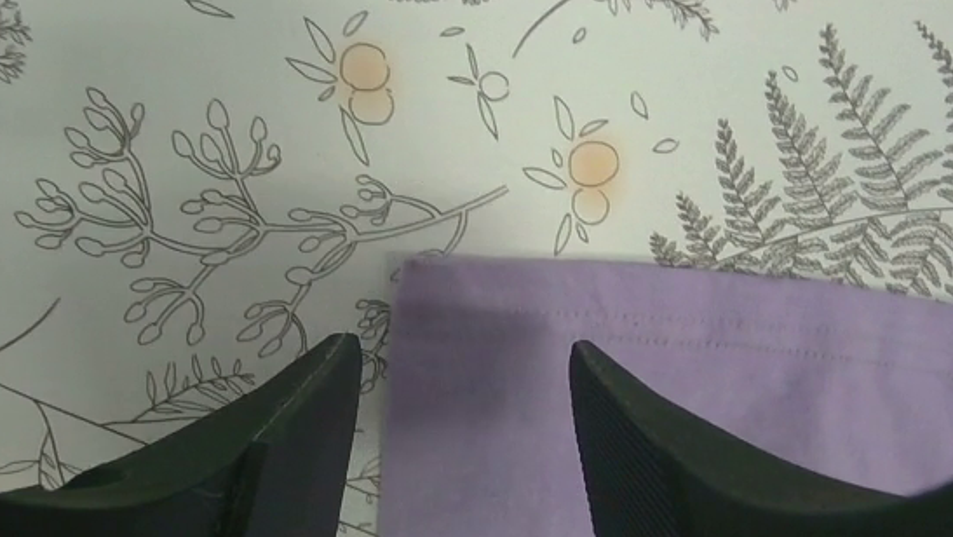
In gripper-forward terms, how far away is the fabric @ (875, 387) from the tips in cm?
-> 1.8 centimeters.
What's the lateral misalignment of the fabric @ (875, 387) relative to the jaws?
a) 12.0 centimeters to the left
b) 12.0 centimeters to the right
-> b)
